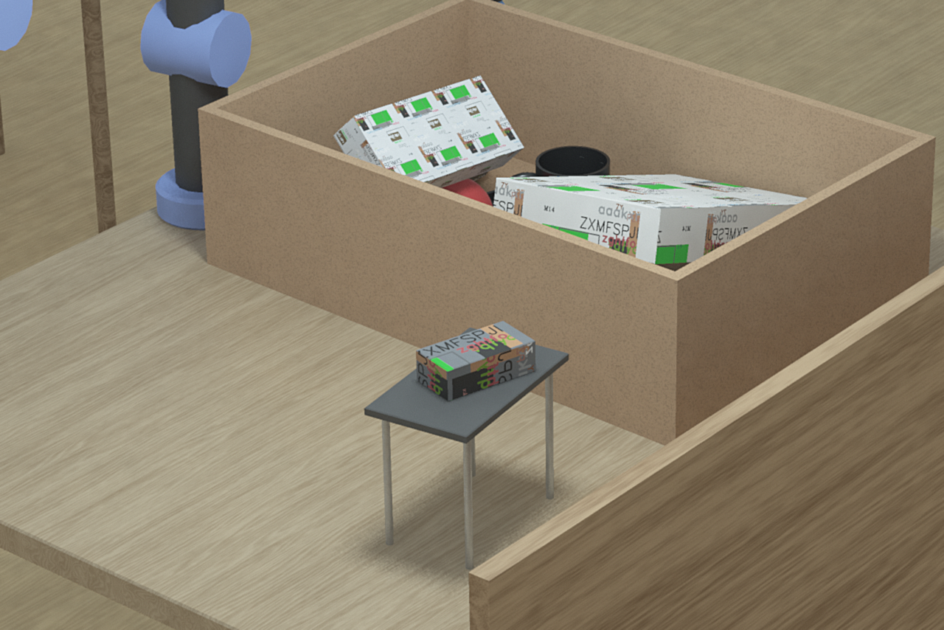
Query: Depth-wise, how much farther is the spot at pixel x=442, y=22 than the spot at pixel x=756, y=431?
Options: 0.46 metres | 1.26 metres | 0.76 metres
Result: 0.76 metres
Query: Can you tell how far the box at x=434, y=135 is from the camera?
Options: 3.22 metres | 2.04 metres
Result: 3.22 metres
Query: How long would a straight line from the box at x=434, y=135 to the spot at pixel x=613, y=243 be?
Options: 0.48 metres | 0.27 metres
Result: 0.27 metres
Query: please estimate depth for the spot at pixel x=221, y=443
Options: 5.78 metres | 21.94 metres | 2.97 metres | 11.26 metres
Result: 2.97 metres
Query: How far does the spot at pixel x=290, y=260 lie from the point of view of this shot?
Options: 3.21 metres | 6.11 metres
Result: 3.21 metres
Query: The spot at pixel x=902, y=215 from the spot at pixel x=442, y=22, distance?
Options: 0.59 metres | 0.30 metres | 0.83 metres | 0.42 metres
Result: 0.59 metres
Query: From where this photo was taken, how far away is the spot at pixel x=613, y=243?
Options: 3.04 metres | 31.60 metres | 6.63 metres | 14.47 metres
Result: 3.04 metres
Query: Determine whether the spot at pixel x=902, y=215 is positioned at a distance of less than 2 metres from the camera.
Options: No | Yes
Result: No
